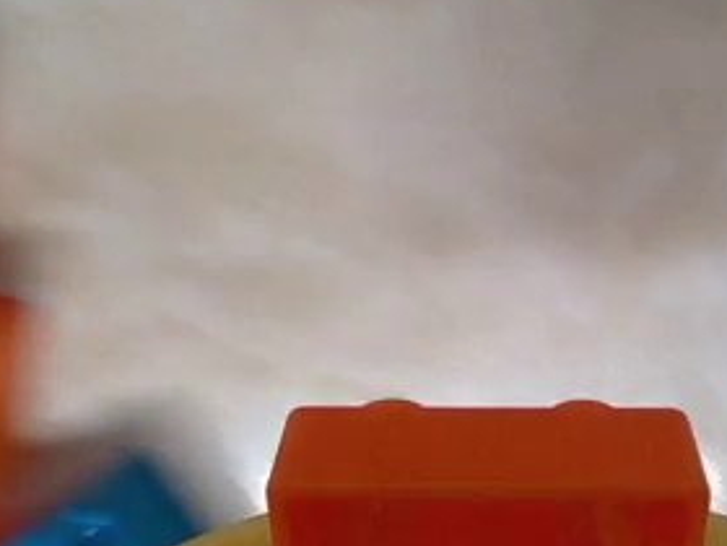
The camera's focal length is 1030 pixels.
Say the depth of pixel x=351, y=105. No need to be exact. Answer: Around 16cm.
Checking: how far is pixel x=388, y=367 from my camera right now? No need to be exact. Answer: Around 18cm.
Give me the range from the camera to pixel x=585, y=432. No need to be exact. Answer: Around 8cm.
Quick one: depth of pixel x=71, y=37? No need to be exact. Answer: Around 17cm.
